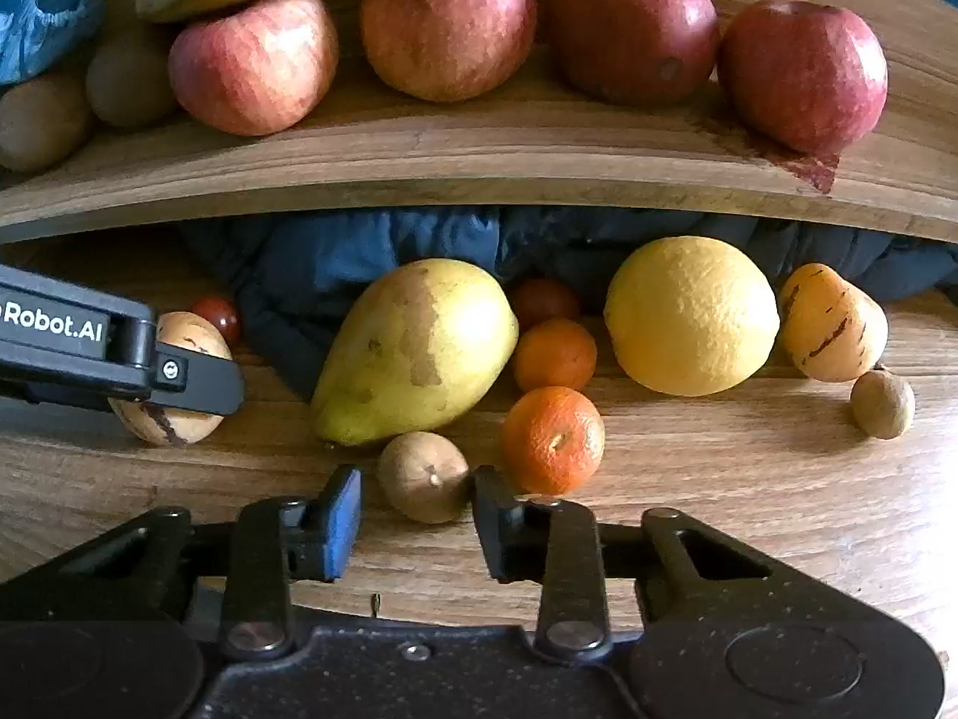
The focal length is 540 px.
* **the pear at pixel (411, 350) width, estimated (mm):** 48
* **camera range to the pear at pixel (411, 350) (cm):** 15.4
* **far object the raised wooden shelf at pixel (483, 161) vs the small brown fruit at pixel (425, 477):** raised wooden shelf
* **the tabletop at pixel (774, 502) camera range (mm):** 151
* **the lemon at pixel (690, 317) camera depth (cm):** 15.3
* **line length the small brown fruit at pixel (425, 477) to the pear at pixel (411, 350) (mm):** 37
